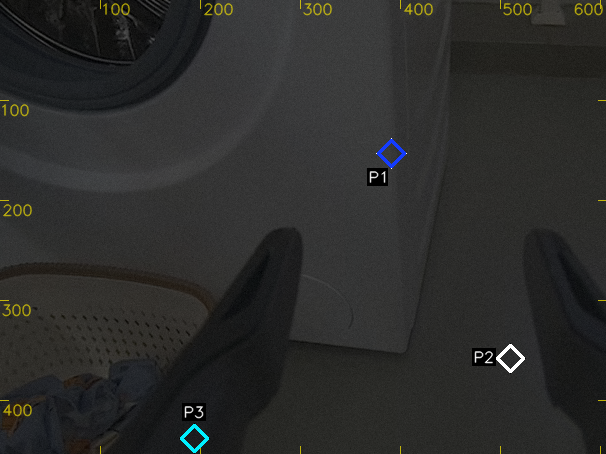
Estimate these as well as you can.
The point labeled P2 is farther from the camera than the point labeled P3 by 50.4 cm.
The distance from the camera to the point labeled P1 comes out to 41.6 cm.
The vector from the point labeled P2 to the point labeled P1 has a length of 28.2 cm.
